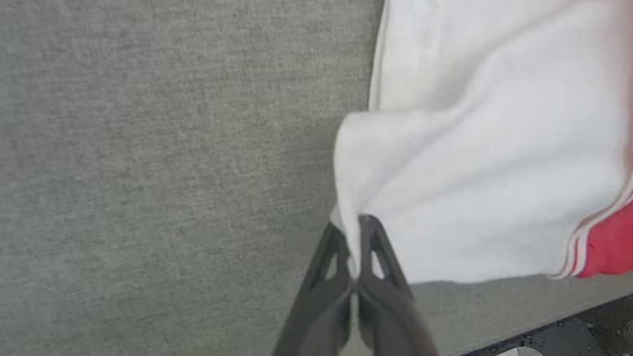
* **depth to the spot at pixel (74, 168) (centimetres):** 11.8
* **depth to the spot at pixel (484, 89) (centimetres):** 12.7
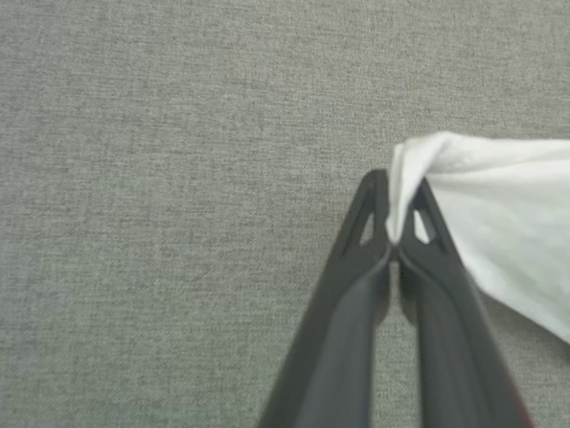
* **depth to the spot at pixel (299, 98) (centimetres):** 17.8
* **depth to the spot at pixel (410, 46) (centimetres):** 18.5
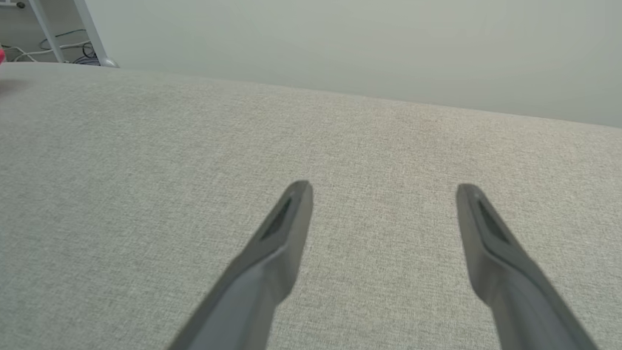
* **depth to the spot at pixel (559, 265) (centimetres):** 23.6
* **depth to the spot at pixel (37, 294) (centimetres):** 25.6
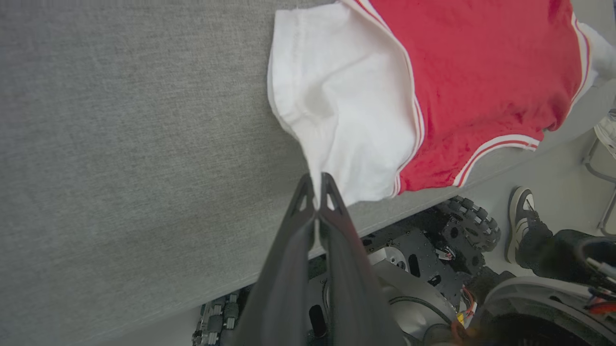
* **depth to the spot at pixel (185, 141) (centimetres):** 13.5
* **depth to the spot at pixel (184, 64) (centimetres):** 12.9
